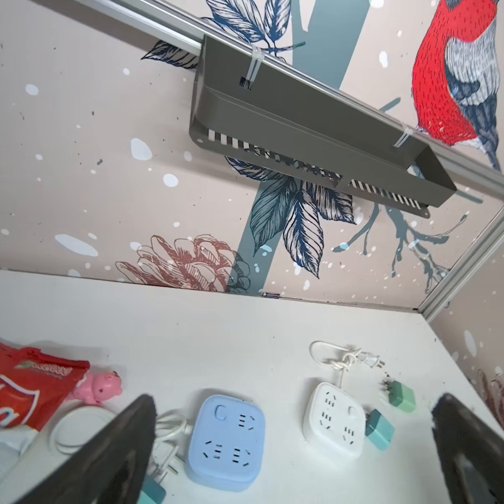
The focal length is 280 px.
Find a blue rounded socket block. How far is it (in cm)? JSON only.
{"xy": [226, 448], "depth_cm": 37.1}
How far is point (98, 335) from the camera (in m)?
0.442
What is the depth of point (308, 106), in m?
0.426
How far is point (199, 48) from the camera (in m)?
0.350
